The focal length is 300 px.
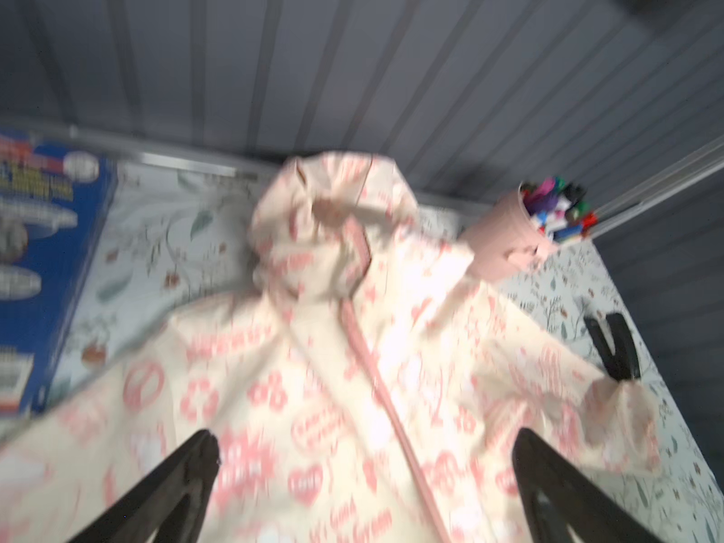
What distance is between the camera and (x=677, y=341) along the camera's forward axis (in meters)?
0.590

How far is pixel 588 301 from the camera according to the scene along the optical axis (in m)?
0.553

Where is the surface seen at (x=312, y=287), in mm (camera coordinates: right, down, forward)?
(-41, 13, 252)

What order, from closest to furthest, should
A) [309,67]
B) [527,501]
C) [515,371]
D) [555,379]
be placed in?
[527,501]
[309,67]
[515,371]
[555,379]

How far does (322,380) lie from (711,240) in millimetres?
744

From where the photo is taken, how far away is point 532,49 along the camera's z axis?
1.074 ft

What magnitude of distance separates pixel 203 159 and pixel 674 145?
75.1 centimetres

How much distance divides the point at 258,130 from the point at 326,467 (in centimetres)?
33.7

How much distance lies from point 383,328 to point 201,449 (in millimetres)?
174

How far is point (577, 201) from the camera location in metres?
0.362

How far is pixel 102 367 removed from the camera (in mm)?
227

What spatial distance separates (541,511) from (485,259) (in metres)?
0.367

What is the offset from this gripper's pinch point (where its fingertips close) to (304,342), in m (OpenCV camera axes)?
(-0.049, 0.007, 0.165)

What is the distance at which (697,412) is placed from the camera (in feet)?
1.848

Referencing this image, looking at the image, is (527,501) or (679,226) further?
(679,226)

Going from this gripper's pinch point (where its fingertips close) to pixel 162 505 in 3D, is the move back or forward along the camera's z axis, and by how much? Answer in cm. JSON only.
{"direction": "back", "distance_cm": 2.4}

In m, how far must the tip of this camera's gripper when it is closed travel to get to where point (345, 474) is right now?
0.197

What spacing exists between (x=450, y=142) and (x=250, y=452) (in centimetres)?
41.4

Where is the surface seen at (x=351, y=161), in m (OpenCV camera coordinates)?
(-0.012, -0.118, 0.348)

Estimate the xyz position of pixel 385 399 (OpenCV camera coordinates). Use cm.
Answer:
(2.0, 10.0, 25.4)

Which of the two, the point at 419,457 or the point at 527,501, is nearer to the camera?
the point at 527,501

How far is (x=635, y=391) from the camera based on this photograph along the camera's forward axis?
444mm

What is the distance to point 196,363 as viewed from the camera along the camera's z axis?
0.254 metres

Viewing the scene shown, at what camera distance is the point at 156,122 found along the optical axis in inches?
12.70

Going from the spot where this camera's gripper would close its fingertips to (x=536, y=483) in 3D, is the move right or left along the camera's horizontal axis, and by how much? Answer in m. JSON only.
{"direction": "right", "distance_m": 0.047}

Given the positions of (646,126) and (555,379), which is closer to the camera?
(555,379)

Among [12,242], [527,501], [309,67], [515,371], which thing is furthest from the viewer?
[515,371]
